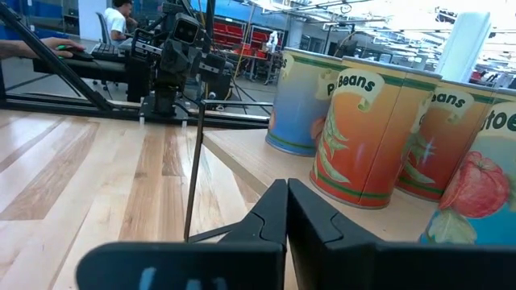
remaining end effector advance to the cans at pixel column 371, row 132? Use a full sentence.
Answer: The approach-axis offset between the TCP and the cans at pixel column 371, row 132 is 0.067 m.
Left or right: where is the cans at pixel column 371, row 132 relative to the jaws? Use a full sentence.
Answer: In this image, the cans at pixel column 371, row 132 sits on the gripper's right.
